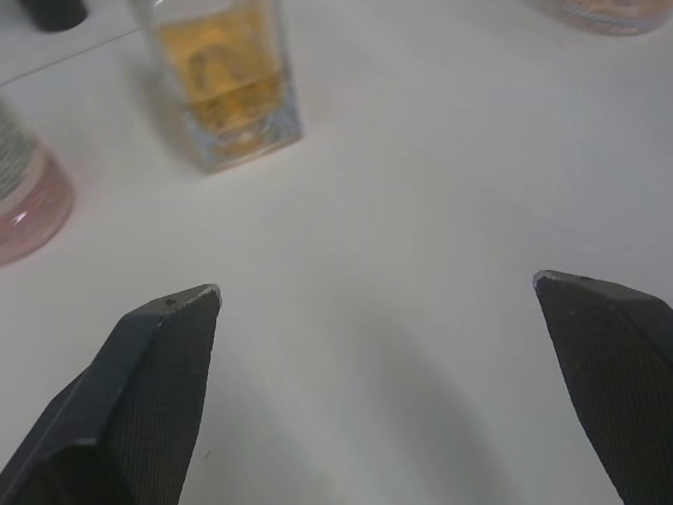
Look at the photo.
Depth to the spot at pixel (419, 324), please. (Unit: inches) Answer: 6.5 in.
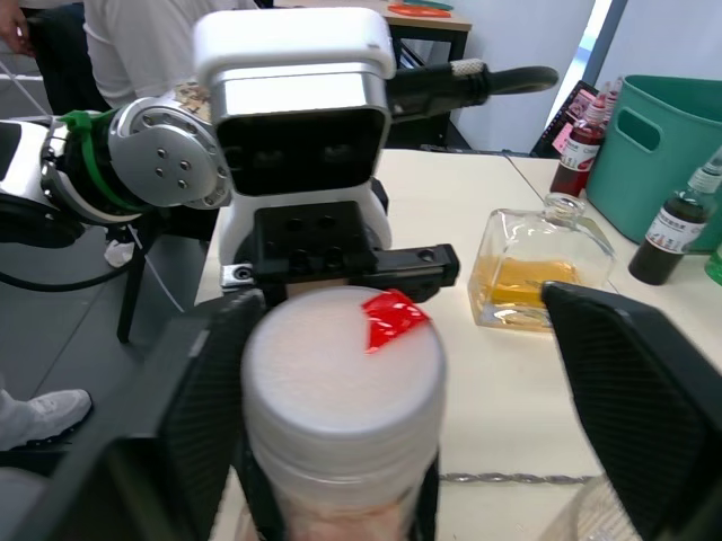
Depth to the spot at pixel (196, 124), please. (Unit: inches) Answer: 8.5 in.
